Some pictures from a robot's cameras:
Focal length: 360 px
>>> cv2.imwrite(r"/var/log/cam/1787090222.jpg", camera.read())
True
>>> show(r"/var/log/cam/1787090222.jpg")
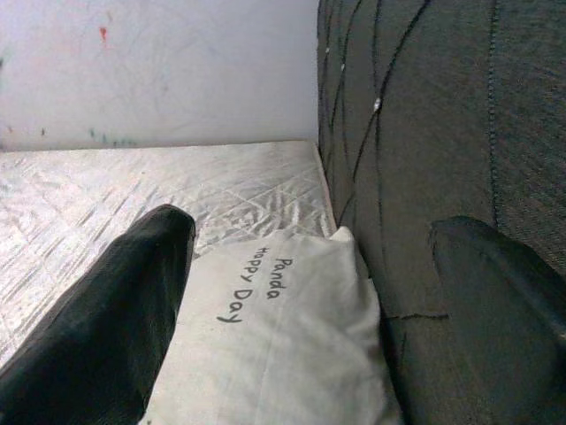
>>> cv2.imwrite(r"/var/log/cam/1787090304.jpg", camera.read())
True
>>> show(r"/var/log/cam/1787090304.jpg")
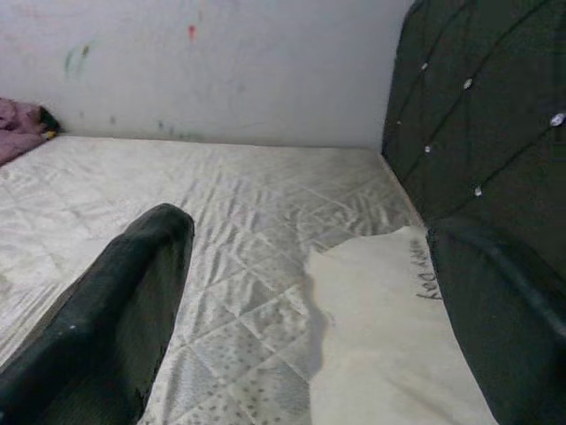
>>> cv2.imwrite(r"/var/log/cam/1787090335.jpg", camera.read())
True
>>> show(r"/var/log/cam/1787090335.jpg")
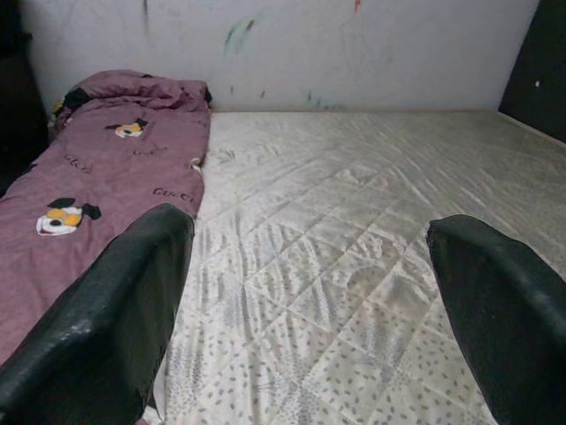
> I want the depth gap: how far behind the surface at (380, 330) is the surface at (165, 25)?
By about 65.3 cm.
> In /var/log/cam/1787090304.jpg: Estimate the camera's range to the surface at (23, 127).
Approximately 127.1 cm.
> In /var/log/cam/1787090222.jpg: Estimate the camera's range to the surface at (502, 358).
7.2 cm.
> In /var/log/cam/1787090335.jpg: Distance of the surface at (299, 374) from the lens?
Roughly 49.0 cm.
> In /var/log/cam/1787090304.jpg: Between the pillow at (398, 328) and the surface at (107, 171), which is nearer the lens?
Closer: the pillow at (398, 328)
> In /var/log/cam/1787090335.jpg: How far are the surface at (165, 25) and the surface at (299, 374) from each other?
I get 118.7 cm.
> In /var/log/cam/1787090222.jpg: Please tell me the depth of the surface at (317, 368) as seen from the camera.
Its depth is about 34.3 cm.
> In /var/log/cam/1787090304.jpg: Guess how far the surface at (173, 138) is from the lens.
About 139.4 cm from the camera.
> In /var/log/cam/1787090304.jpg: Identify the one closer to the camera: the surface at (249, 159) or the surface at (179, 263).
The nearer one is the surface at (179, 263).
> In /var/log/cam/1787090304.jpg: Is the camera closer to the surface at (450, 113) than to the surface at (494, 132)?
no
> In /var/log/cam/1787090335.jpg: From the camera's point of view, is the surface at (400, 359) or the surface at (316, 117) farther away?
The surface at (316, 117) is farther.
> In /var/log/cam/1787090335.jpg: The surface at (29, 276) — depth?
Depth: 58.4 cm.
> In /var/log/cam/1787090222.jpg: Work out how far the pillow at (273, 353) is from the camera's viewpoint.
Roughly 35.5 cm.
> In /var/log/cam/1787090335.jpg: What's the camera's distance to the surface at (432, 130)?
The surface at (432, 130) sits about 133.0 cm away.
